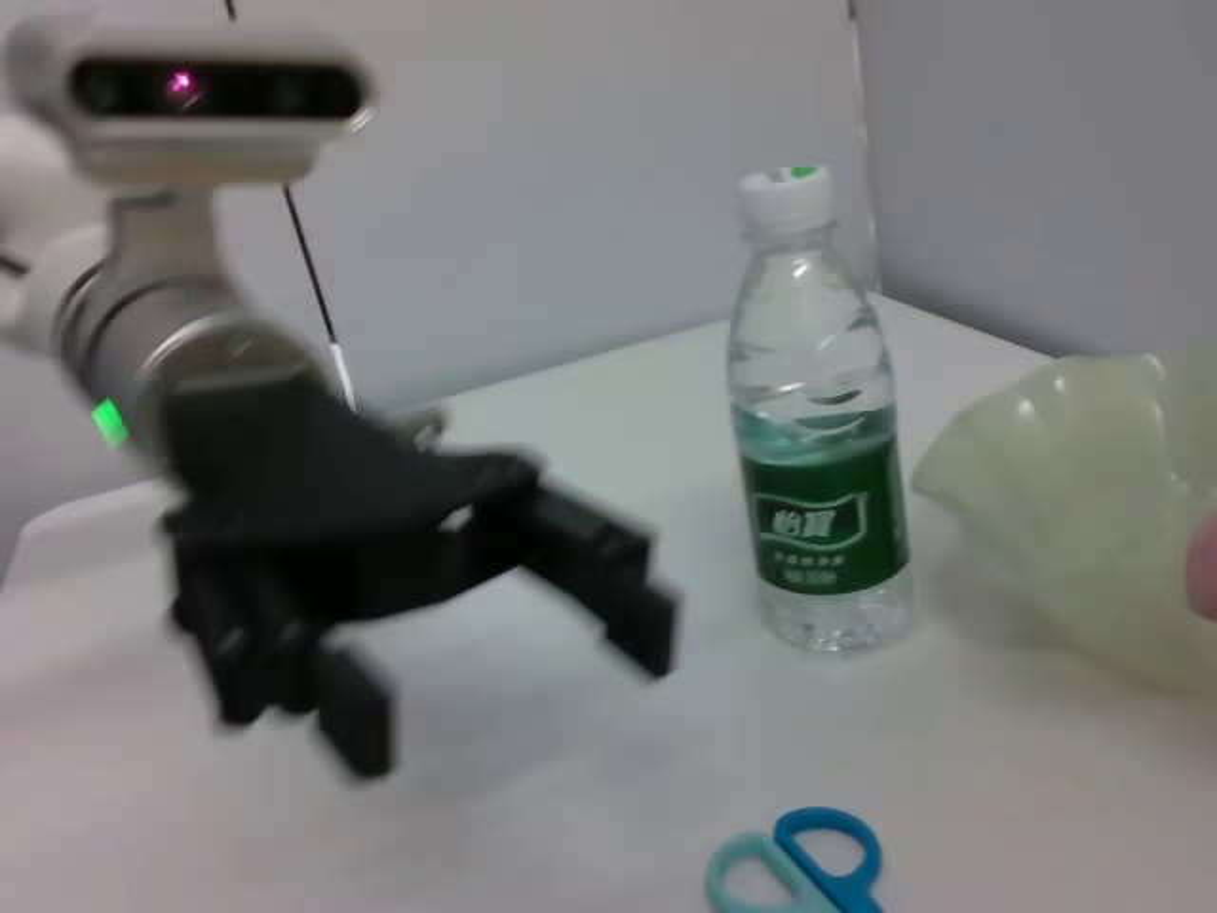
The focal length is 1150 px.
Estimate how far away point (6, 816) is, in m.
0.437
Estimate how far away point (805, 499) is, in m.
0.410
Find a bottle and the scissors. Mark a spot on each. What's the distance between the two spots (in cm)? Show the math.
Bottle: at (809, 366), depth ≈ 39.5 cm
Scissors: at (801, 875), depth ≈ 33.1 cm
Offset across the image ≈ 15.1 cm
Depth offset = 39.5 − 33.1 = 6.4 cm
Distance = √(offset across the image² + depth offset²) = √(15.1² + 6.4²) = 16.4 cm
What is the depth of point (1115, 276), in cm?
61.3
